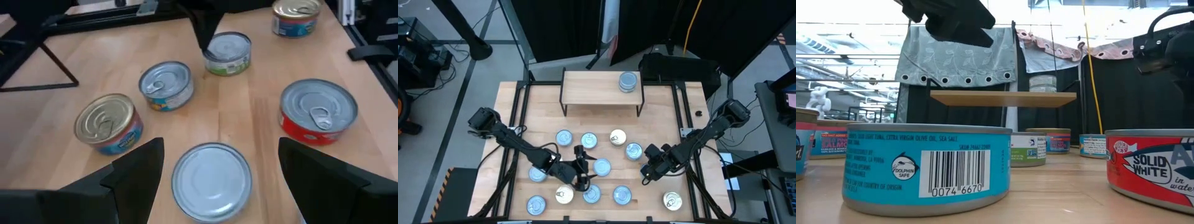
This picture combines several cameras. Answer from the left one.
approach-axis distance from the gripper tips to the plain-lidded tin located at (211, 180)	0.078 metres
